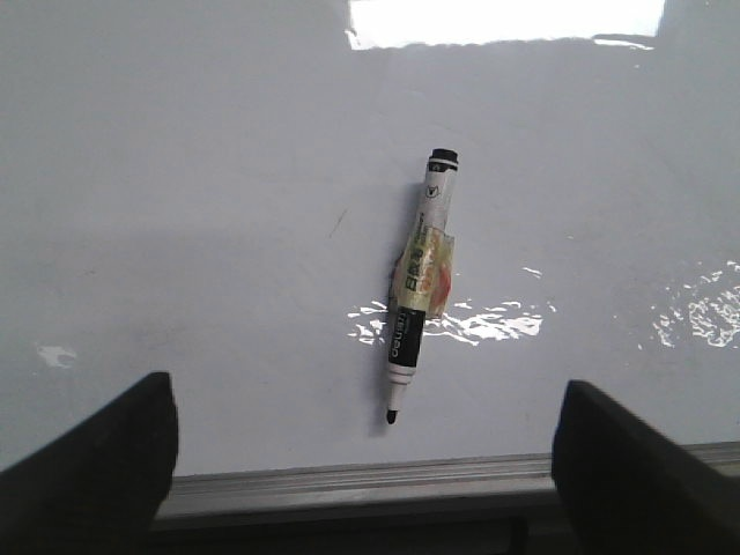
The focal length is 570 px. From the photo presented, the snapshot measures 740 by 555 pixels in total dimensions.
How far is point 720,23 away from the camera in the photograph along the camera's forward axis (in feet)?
1.063

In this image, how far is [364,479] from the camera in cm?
29.0

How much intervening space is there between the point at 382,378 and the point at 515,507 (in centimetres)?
9.7

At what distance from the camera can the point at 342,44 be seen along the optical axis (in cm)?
30.5

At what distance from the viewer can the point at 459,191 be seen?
30.6 cm

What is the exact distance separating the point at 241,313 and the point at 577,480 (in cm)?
21.3

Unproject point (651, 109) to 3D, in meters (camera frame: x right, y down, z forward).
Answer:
(0.155, -0.080, 0.318)

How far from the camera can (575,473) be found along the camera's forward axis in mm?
107

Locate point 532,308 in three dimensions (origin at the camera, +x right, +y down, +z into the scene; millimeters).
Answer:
(86, 29, 305)

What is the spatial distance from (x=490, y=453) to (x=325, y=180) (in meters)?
0.167

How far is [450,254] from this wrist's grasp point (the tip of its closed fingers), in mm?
183

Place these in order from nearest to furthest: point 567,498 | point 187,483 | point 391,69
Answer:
point 567,498, point 187,483, point 391,69

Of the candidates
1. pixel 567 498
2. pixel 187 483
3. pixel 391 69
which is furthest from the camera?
pixel 391 69

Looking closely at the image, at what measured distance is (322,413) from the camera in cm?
29.2

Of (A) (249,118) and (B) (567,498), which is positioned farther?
(A) (249,118)

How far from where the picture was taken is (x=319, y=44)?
11.97 inches

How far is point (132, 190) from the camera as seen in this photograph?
0.290m

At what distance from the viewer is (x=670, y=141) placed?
12.50 inches

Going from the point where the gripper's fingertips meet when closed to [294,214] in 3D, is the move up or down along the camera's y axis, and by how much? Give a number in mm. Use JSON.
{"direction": "up", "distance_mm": 54}

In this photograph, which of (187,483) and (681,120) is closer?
(187,483)

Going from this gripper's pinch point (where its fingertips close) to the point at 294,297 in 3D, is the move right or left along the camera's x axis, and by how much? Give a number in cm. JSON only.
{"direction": "left", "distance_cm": 3.9}

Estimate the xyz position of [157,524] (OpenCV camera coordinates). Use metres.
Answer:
(-0.103, 0.130, 0.278)

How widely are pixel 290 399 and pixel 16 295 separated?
0.143m

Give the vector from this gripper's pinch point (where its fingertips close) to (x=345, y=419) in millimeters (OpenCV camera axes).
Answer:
(-13, 51, 176)

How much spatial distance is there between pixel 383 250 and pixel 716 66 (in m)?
0.214

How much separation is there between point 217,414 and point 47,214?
13.0 cm

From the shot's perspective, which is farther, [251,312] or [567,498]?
[251,312]
